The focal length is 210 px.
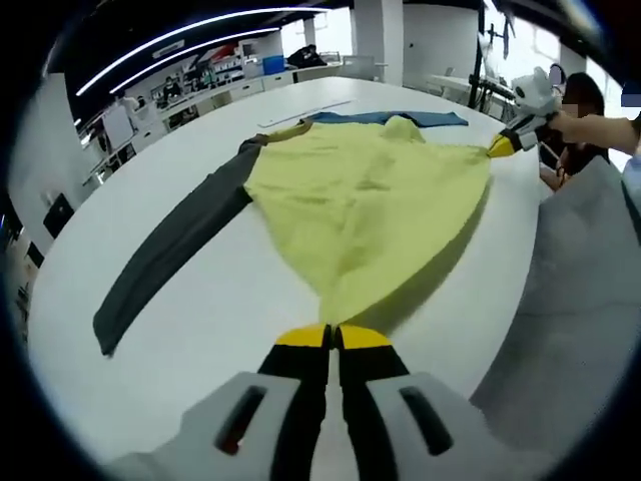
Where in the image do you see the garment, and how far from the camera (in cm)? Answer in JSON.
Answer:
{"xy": [361, 200], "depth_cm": 22.3}

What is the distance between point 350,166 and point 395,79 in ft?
14.631

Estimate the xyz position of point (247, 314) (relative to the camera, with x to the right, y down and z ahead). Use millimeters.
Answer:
(-69, 67, 160)

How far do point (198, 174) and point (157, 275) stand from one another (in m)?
0.221

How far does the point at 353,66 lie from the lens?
221.9cm

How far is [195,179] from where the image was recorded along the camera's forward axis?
12.54 inches

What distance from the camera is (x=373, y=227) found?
20.1 cm

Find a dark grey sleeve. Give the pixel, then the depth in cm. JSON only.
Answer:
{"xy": [160, 266], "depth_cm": 19.1}

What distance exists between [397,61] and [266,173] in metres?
4.552

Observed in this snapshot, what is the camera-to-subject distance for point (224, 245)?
0.693 ft

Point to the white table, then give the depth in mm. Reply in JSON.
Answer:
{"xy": [200, 341], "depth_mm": 141}

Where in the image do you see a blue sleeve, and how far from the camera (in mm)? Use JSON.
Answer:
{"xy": [433, 119], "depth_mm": 434}

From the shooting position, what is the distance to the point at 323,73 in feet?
7.452

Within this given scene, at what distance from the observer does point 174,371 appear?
4.68 inches

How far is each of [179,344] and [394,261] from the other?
0.211m

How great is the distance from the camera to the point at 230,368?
128mm

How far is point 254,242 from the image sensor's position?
0.212 m

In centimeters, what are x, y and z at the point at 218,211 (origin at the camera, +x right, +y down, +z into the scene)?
(-14.0, -2.9, 23.9)

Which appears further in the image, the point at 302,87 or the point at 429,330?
the point at 302,87

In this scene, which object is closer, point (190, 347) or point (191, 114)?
point (190, 347)

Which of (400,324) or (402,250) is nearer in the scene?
(400,324)
